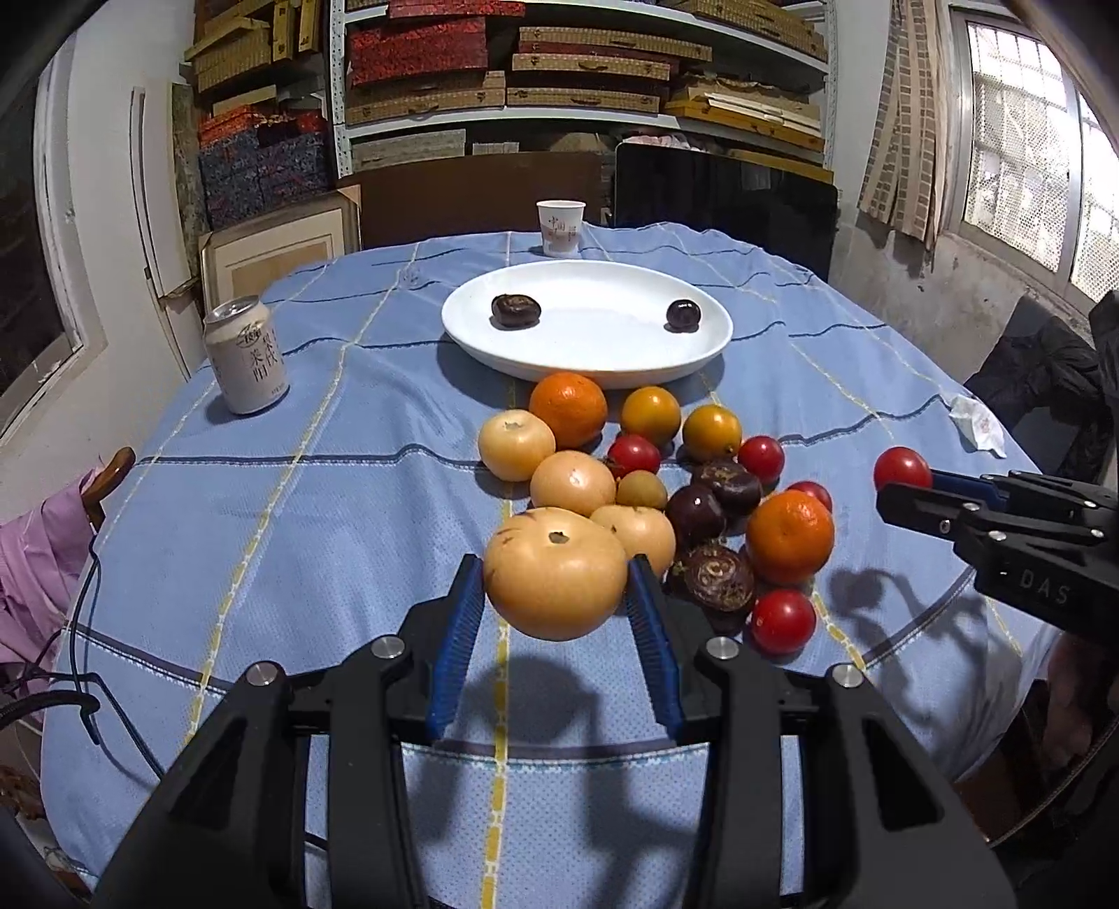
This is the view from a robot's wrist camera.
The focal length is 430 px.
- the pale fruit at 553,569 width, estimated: 3.8 centimeters.
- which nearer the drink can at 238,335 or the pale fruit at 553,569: The pale fruit.
